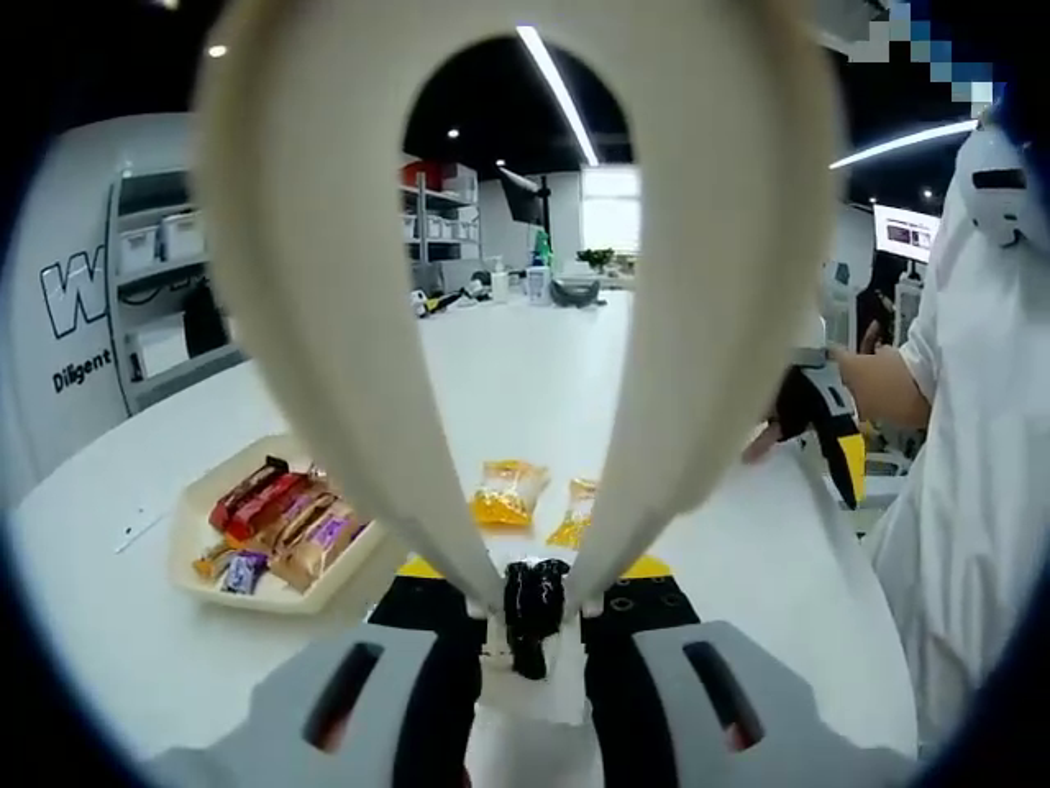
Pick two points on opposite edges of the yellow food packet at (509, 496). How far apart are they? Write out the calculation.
Actual size ≈ 3.7 cm
Endpoints: (481, 486), (533, 505)
Size in the image = √((533 - 481)² + (505 - 486)²) = 55 px
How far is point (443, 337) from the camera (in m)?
0.781
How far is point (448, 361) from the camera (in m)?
0.579
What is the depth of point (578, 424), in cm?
34.7
